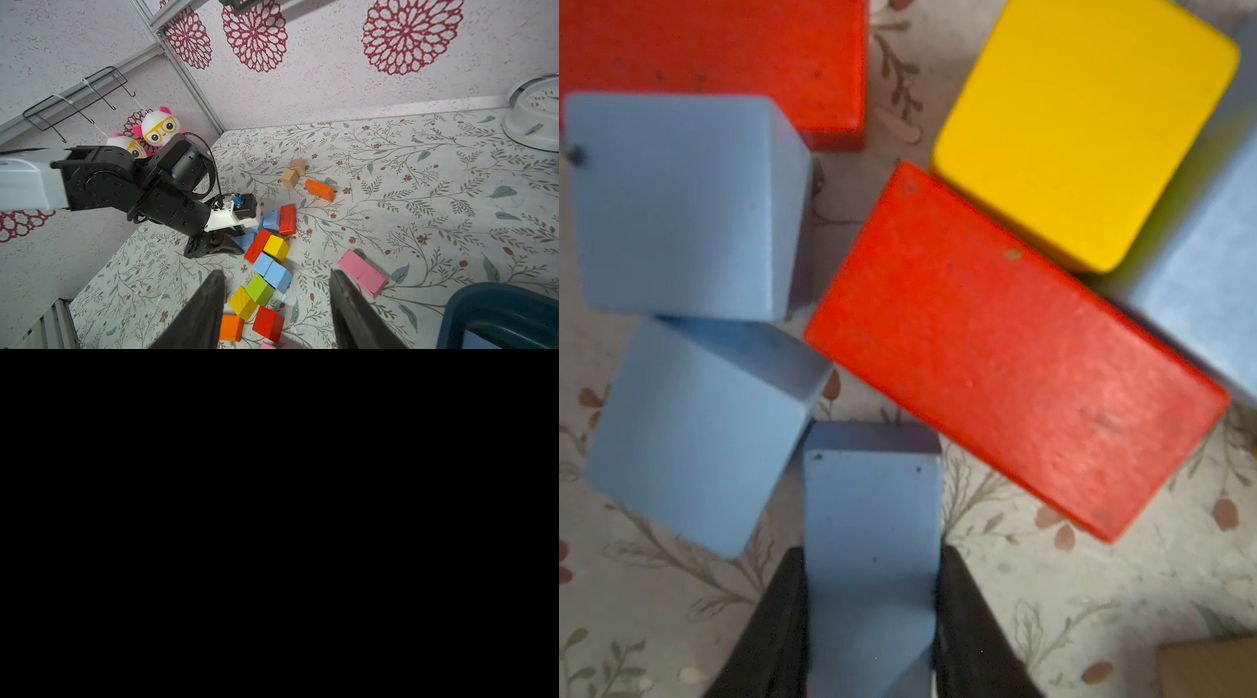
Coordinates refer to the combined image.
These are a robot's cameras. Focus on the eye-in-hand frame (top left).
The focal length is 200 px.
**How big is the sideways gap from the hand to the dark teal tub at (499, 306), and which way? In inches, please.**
Right: 8.5 in

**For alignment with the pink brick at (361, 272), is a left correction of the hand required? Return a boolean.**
False

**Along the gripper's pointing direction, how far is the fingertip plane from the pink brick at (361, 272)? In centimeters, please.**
About 12.6 cm

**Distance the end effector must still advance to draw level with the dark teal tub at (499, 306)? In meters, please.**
About 0.054 m

